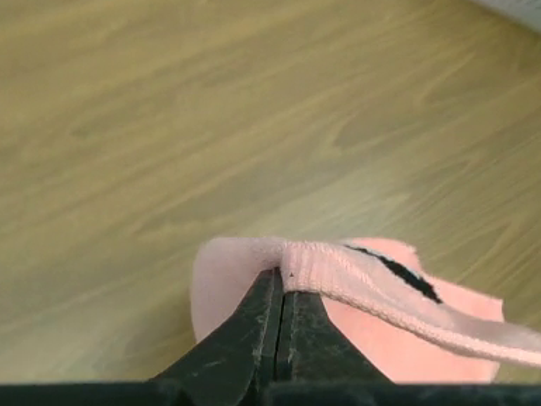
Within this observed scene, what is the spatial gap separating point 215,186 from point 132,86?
0.107m

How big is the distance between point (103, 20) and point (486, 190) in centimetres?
38.1

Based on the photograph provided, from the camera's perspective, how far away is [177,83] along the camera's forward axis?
0.477 m

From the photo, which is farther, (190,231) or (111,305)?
(190,231)

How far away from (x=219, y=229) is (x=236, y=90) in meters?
0.126

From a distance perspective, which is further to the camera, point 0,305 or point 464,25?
point 464,25

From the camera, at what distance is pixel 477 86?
555mm

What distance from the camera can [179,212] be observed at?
0.446m

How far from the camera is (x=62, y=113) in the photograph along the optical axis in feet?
1.466

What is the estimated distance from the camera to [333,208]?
47.9 centimetres

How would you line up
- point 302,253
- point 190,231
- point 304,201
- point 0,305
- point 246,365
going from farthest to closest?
point 304,201, point 190,231, point 0,305, point 302,253, point 246,365

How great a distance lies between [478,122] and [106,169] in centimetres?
35.7

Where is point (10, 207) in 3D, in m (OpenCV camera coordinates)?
(-0.191, 0.003, 0.418)

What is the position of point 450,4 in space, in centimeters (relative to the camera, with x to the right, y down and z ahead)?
(19.1, -21.0, 57.5)

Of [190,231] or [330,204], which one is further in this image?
[330,204]

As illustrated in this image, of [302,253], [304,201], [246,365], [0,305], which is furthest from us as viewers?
[304,201]

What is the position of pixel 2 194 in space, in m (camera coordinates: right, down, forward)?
(-0.198, -0.006, 0.419)

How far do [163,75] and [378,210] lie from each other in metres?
0.219

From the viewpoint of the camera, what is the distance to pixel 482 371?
0.454 m

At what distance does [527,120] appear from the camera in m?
0.559

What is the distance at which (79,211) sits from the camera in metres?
0.429

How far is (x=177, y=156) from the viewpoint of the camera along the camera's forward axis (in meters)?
0.459

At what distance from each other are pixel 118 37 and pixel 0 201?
6.55 inches
